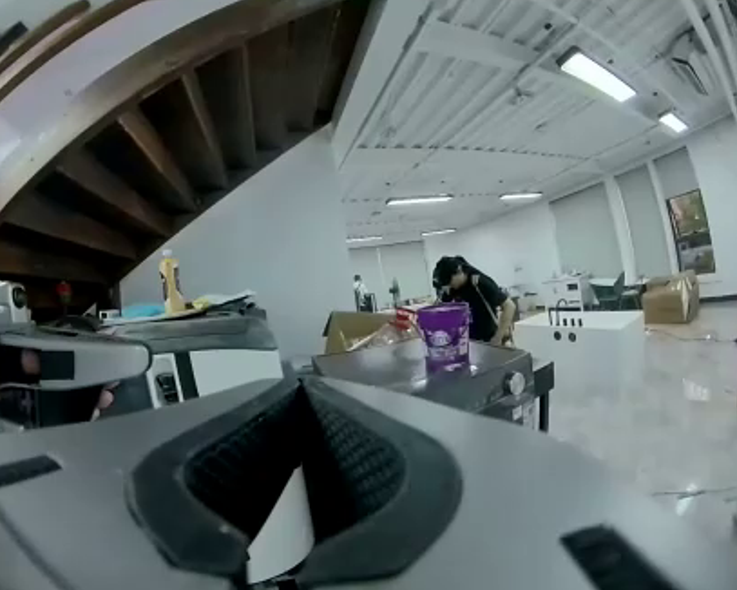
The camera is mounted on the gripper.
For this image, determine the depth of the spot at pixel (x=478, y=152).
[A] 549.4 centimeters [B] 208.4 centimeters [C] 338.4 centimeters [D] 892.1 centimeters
C
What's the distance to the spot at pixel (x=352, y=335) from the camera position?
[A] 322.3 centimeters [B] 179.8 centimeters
B
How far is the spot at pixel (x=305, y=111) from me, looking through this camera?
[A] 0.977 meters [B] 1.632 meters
B
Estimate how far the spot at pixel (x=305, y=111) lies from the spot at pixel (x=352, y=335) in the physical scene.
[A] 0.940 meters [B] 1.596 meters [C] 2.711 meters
B
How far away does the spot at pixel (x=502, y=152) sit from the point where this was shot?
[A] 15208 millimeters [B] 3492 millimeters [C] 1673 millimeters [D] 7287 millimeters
B
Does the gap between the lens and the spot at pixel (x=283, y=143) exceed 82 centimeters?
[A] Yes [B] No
A
